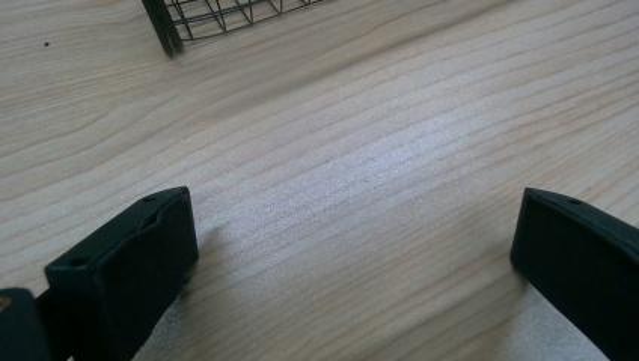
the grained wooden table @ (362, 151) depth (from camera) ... 11.3 cm
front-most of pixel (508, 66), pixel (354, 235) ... pixel (354, 235)
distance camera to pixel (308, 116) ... 12.0 cm
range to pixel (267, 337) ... 8.7 cm
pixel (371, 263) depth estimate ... 9.6 cm
